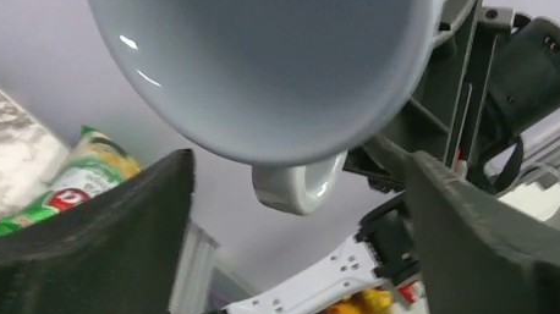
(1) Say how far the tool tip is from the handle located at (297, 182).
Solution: Something like 2.4 centimeters.
